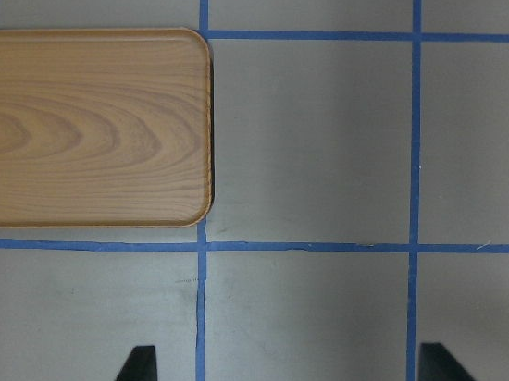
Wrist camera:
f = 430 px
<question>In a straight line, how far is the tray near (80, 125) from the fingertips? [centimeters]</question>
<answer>Around 41.3 centimeters, I'd say.</answer>
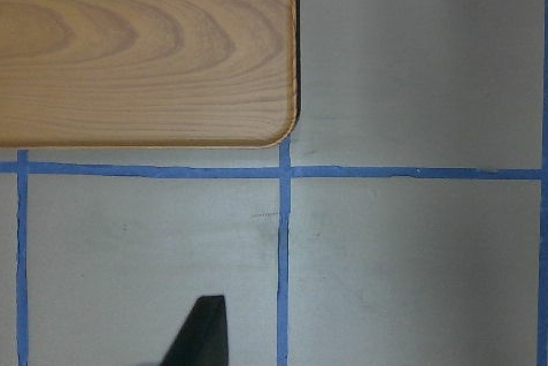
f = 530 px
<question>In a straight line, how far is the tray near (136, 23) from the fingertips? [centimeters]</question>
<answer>Around 41.3 centimeters, I'd say.</answer>
